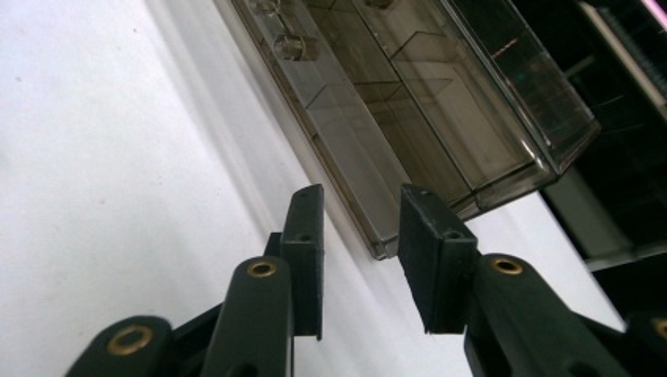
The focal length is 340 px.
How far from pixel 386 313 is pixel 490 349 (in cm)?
11.9

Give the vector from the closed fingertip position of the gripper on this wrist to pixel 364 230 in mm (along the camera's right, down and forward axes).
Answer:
(9, 15, 82)

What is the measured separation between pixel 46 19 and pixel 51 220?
9.5 centimetres

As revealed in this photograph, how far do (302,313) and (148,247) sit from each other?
0.279ft

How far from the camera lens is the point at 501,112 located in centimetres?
13.1

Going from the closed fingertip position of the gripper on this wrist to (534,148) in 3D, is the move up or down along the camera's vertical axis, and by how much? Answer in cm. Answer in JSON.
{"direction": "up", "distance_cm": 2.4}

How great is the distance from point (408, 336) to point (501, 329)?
137 mm

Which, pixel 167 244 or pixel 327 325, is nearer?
pixel 167 244

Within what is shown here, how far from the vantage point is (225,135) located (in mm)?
175

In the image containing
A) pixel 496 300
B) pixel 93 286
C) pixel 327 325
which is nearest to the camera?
pixel 496 300

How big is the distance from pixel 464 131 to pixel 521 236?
213 millimetres

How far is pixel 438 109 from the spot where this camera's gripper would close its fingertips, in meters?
0.068

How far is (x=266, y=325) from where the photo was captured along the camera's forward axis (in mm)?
54

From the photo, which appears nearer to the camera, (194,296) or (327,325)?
(194,296)

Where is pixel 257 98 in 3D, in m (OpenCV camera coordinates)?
(-0.044, -0.053, 0.199)

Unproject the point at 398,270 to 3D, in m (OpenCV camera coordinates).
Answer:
(0.039, 0.048, 0.201)

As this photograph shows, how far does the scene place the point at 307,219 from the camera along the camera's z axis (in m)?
0.084

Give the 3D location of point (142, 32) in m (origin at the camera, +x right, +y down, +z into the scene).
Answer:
(-0.097, -0.081, 0.174)

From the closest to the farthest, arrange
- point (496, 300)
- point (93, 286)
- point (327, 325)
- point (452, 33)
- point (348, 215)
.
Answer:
point (496, 300)
point (93, 286)
point (452, 33)
point (327, 325)
point (348, 215)

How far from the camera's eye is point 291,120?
0.679 feet

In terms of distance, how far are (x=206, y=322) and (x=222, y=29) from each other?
194mm

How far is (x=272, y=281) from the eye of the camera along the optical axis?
0.065m

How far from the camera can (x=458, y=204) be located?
152mm

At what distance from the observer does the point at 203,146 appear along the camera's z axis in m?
0.164

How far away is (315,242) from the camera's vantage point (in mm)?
74

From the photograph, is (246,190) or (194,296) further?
(246,190)

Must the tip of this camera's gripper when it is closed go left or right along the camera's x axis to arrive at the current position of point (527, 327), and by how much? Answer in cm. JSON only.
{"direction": "right", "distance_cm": 2.2}
